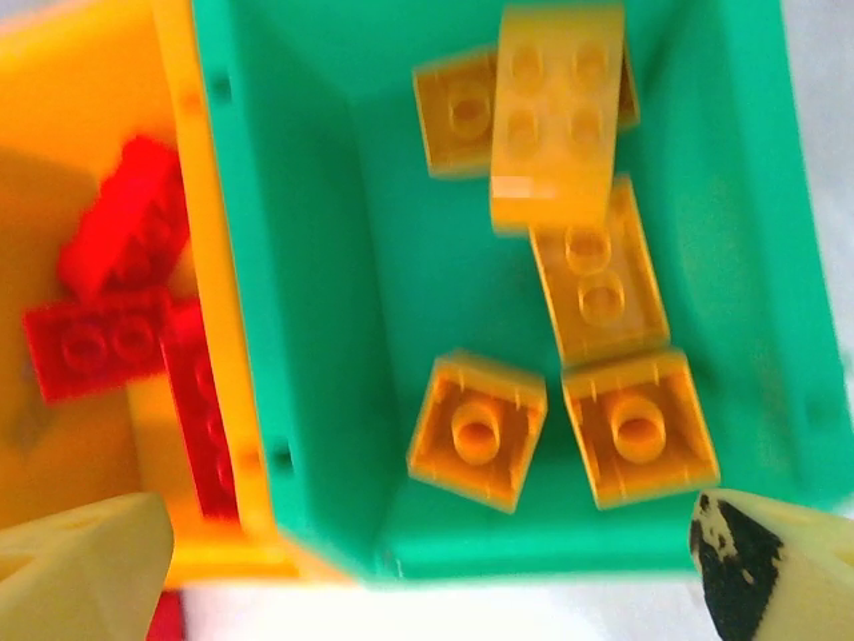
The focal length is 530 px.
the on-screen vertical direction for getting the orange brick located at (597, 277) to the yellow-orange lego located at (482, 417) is down
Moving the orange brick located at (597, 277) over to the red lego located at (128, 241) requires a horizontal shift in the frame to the left.
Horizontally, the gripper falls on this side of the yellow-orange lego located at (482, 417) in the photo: left
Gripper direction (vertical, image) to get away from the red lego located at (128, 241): down.
